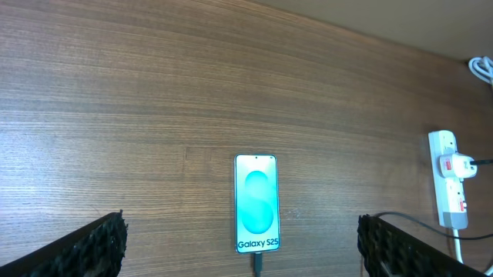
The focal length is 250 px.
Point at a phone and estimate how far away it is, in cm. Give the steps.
Location: (256, 166)
Edge pixels: (256, 154), (258, 251)
Span in the image = sqrt((258 - 256)**2 + (251 - 154)**2) = 97 px
Physical span ~ 14.5 cm
Distance = focal length * physical span / span in the image = 250 * 14.5 / 97 = 37.4 cm
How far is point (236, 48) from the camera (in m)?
0.434
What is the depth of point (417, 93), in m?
0.577
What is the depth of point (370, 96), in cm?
52.3
